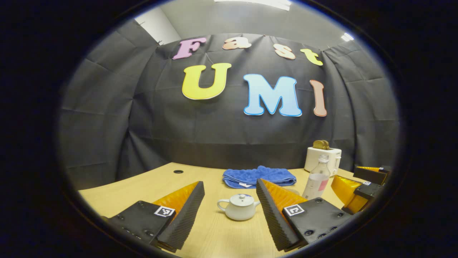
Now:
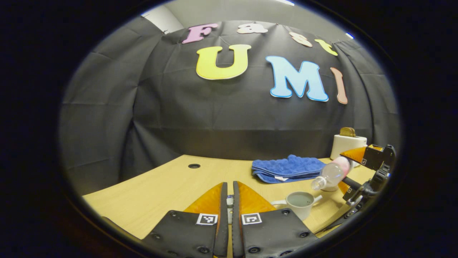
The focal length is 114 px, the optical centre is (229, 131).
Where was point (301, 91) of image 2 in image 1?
[273, 108]
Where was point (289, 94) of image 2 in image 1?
[261, 112]
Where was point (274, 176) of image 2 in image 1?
[239, 183]
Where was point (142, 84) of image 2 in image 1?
[136, 97]
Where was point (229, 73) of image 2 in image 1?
[208, 94]
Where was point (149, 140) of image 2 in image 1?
[142, 148]
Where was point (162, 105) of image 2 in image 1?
[154, 119]
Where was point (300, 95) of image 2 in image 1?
[272, 112]
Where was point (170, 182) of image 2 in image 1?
[157, 182]
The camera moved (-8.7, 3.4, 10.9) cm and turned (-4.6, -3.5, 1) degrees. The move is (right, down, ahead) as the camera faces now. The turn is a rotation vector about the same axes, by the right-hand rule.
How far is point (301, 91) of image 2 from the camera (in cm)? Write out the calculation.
Match in image 1: (273, 108)
Lens distortion: too large to triangulate
Depth by eye ≈ 51.9 cm
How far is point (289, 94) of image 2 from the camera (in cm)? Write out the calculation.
Match in image 1: (261, 112)
Lens distortion: too large to triangulate
Depth by eye ≈ 53.6 cm
